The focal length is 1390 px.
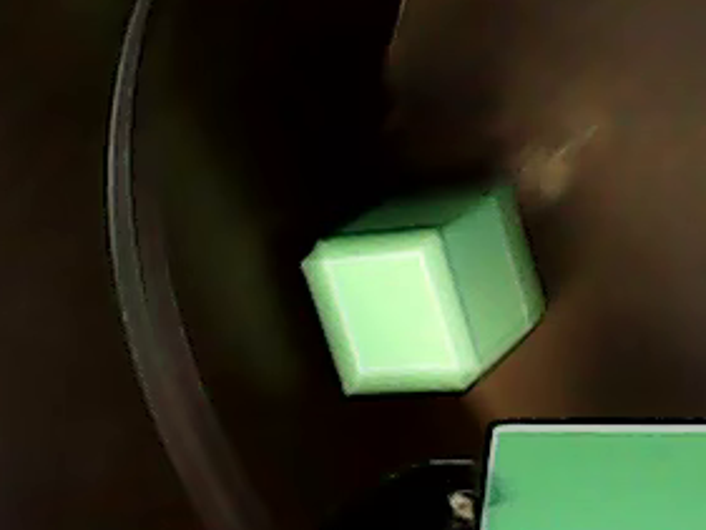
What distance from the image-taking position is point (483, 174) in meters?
0.201

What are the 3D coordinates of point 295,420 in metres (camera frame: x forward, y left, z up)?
(0.198, 0.009, -0.022)

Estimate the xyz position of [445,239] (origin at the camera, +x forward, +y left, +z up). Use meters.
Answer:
(0.179, -0.012, 0.003)

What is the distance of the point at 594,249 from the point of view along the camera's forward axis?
0.645 feet

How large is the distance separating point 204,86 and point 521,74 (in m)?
0.045

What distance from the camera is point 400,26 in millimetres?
199

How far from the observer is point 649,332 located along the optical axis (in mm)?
197

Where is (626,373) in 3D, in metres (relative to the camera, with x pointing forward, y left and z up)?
(0.201, -0.040, -0.016)

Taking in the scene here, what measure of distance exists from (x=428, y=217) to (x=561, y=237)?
0.023m

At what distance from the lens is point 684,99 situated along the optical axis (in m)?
0.182

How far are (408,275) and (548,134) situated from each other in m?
0.031

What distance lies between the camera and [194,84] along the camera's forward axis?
0.583 feet

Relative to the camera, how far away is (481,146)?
0.199 m

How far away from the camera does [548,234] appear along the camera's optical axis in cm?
20.0

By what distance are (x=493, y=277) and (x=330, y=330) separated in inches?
0.94

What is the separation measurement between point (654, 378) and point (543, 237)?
26 millimetres

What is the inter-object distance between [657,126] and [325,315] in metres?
0.053

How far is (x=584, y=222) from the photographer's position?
7.72 inches
